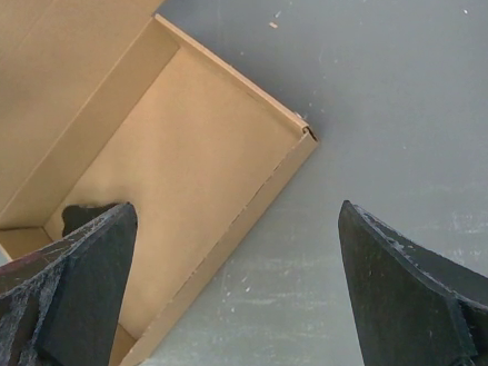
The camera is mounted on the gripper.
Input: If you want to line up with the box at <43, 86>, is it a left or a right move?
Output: left
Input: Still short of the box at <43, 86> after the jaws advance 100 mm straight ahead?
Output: yep
